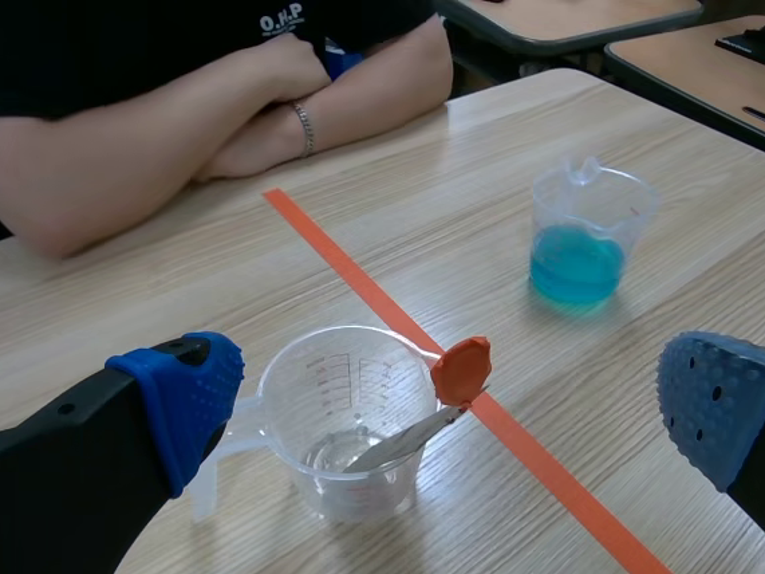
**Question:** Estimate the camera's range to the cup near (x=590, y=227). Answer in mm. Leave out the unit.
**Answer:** 378

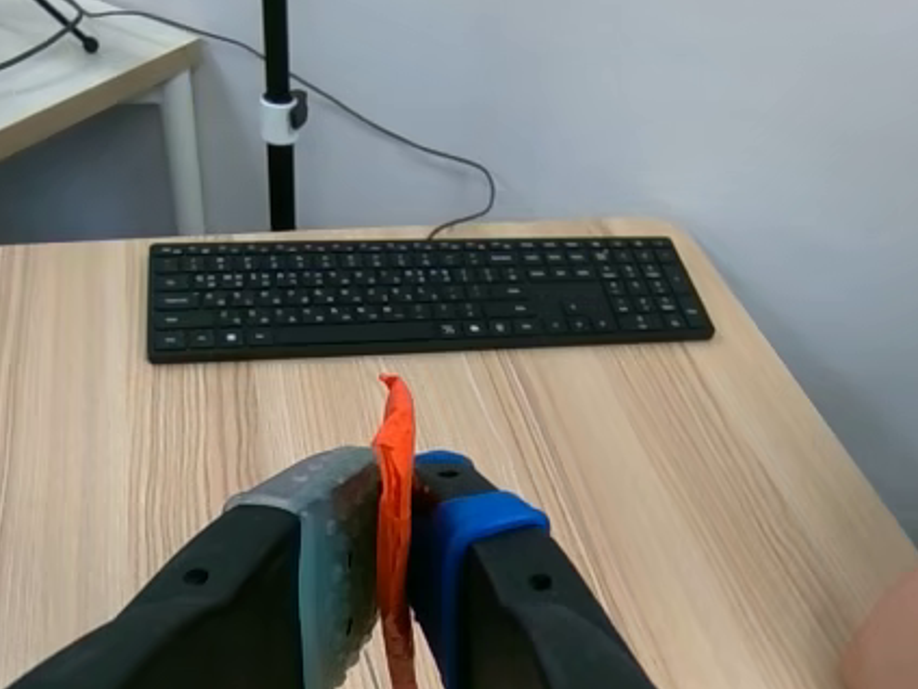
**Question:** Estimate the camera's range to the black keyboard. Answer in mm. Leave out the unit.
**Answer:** 604

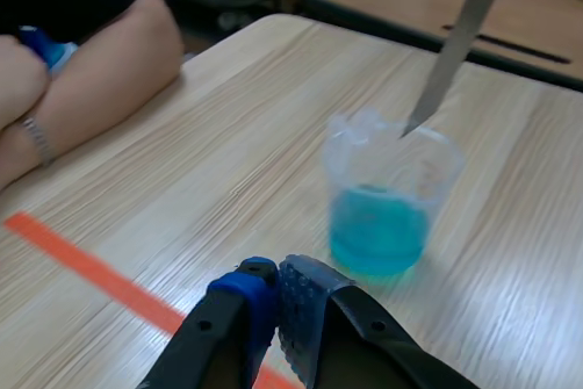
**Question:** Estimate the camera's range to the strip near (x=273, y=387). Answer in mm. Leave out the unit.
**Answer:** 295

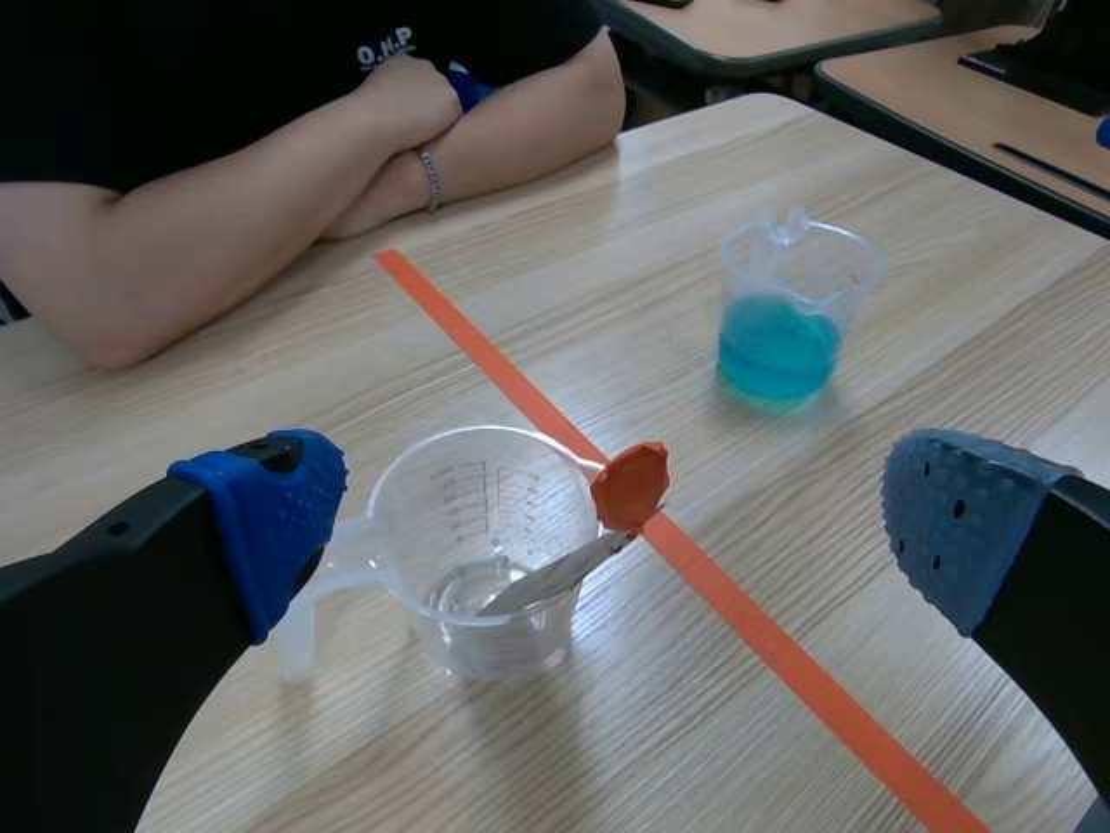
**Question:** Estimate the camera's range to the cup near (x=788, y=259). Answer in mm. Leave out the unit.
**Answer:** 449

